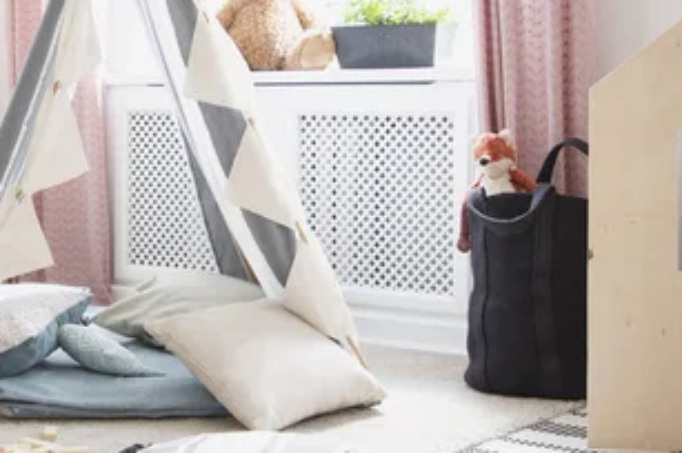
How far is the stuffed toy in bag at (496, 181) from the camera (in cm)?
326.0
